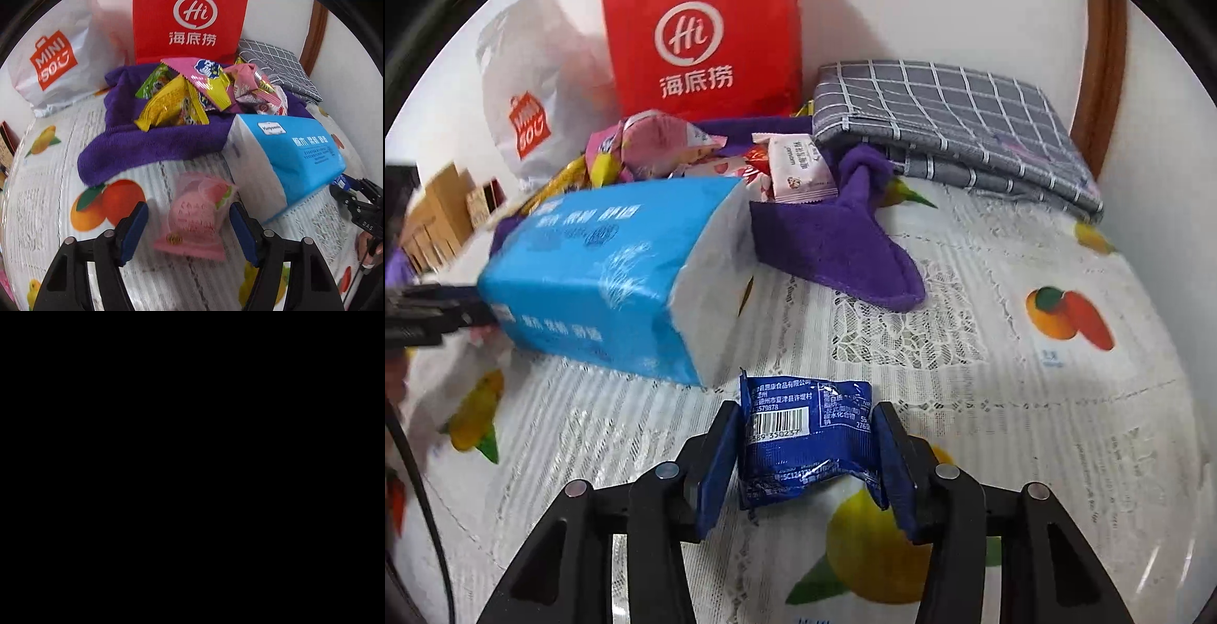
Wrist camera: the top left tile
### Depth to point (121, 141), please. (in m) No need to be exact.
Around 0.11 m

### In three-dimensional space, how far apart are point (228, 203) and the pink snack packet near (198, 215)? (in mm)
Around 28 mm

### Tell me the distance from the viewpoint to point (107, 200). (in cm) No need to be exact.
Around 12 cm

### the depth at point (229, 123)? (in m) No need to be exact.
Around 0.14 m

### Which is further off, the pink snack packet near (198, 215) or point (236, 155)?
Point (236, 155)

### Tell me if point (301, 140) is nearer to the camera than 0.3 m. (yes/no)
Yes

